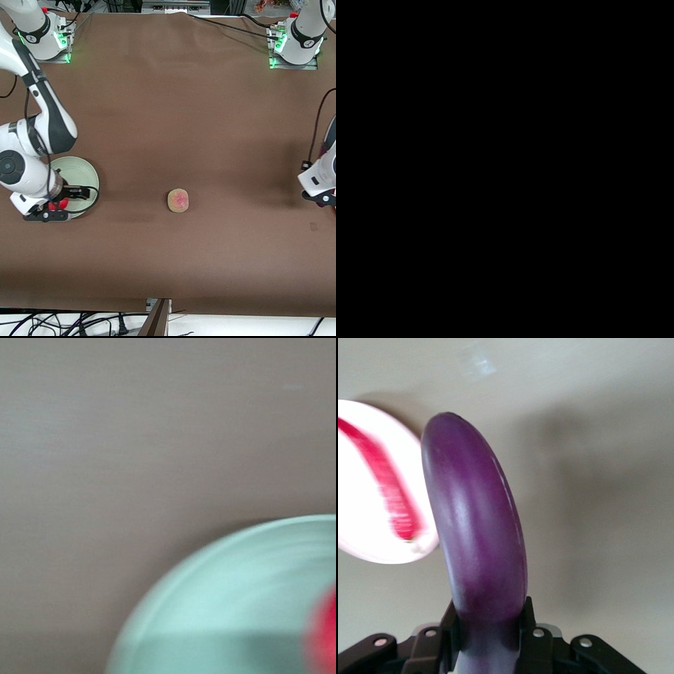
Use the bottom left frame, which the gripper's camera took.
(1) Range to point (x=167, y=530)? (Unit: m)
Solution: 0.247
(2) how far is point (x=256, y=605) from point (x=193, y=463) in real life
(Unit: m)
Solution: 0.083
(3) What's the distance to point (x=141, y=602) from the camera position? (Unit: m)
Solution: 0.253
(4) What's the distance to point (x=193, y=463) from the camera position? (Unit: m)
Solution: 0.243
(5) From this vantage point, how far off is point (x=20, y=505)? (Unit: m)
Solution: 0.260
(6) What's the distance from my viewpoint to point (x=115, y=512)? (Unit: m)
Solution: 0.251
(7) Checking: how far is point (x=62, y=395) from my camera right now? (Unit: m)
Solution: 0.252
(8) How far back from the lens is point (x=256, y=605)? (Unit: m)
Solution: 0.235
